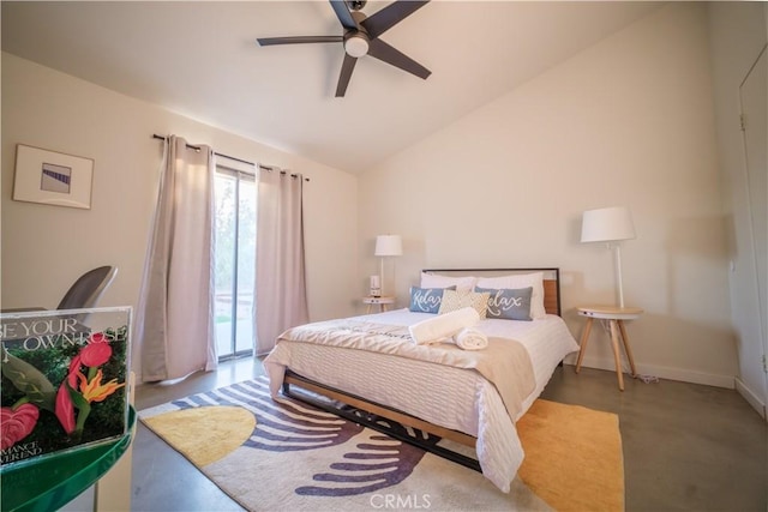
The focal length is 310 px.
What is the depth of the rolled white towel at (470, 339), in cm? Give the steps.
Opposite edges: (453, 339), (488, 339)
True size ~ 20.3 cm
Size in pixels = 488 - 453 = 35 px
Distance = focal length * true size / size in pixels = 310 * 20.3 / 35 = 179.8 cm
